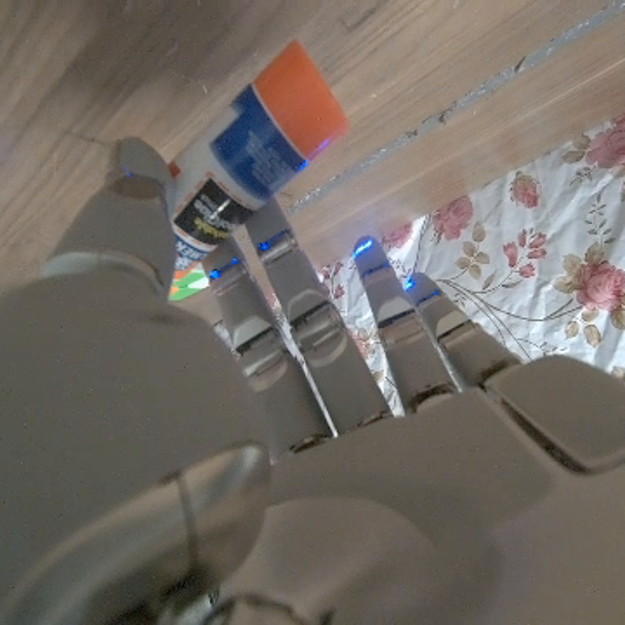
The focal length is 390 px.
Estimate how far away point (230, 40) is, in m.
0.16
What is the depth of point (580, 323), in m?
0.48
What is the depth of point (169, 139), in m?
0.21
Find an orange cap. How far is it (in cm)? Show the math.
Location: (302, 105)
Edge pixels: (273, 119), (325, 84)
Size in the image = √((325 − 273)² + (119 − 84)²) = 63 px
Actual size ≈ 1.7 cm
Depth = focal length × actual size / size in the image = 390 × 1.7 / 63 = 10.5 cm
